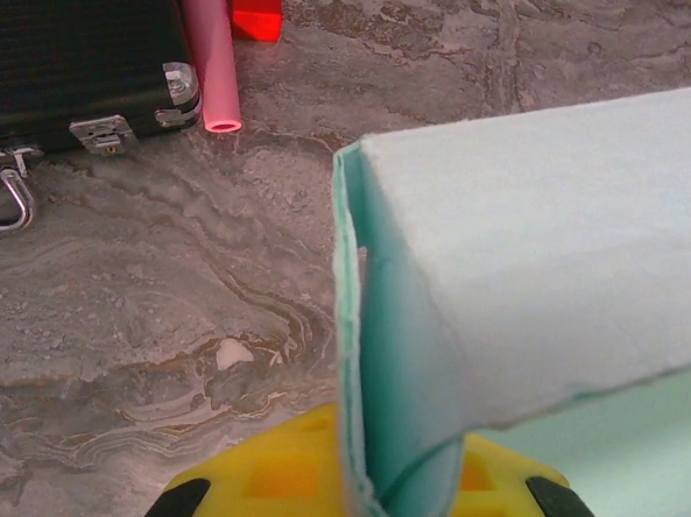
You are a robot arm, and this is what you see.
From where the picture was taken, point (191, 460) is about 27.0 cm away.
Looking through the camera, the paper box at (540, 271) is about 7.0 cm away.
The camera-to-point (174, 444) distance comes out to 26.9 cm.
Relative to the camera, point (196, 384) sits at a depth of 27.6 cm.
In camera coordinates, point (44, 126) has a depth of 22.4 cm.
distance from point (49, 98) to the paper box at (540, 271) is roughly 23.6 cm
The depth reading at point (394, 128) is 32.5 cm.
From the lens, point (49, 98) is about 21.6 cm away.
